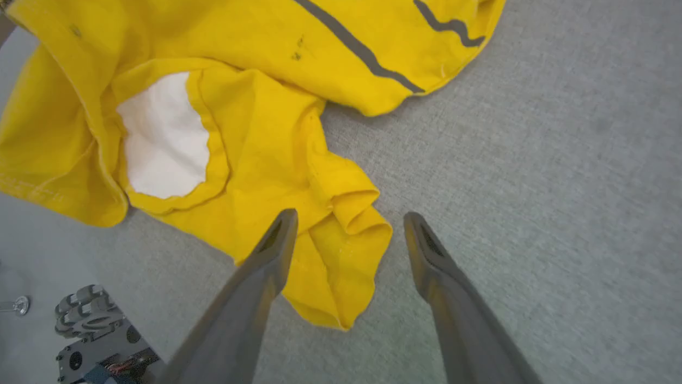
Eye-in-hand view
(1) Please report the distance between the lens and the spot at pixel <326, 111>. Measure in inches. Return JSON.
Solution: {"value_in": 5.7}
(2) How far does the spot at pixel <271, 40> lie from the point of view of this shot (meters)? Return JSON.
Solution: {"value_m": 0.129}
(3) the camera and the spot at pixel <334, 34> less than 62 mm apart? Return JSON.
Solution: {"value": false}
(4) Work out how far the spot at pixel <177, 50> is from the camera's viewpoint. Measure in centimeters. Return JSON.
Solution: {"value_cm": 14.2}
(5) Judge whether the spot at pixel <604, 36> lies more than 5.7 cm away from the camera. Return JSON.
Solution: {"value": true}
